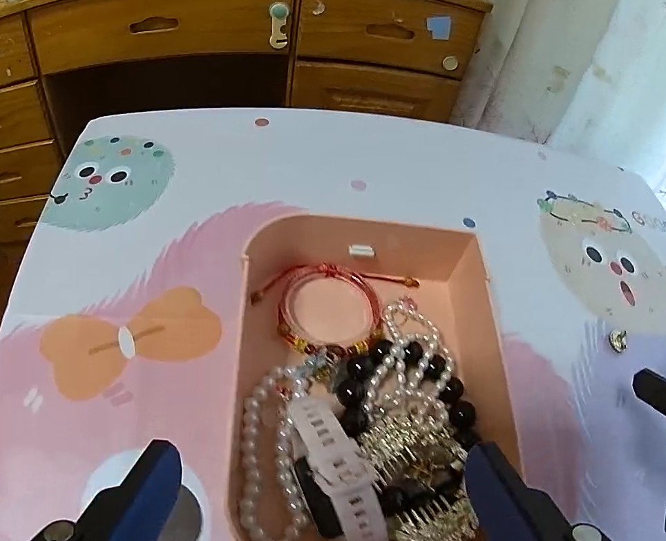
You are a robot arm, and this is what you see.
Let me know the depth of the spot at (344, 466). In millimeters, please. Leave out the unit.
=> 143
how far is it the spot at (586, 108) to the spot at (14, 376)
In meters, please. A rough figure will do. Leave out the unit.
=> 0.66
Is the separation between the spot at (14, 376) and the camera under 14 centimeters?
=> No
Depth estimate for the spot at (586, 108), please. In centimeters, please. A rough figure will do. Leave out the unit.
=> 47
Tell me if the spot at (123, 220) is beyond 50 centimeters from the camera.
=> No
